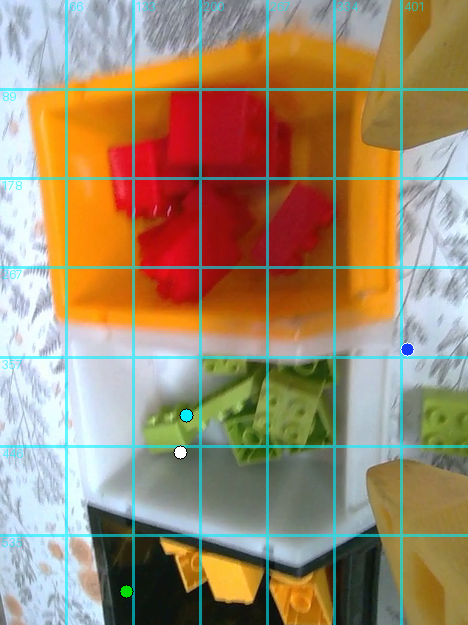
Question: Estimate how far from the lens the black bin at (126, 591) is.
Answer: about 10.9 in

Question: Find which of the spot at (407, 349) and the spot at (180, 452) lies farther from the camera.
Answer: the spot at (180, 452)

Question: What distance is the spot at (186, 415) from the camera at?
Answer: about 10.2 in

